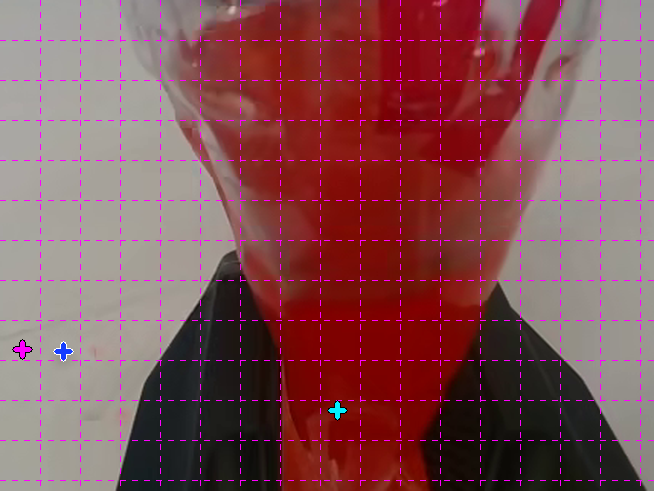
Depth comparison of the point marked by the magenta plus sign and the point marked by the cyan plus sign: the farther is the point marked by the magenta plus sign.
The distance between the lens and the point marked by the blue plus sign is 202 millimetres.
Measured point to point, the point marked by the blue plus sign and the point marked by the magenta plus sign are 15 millimetres apart.
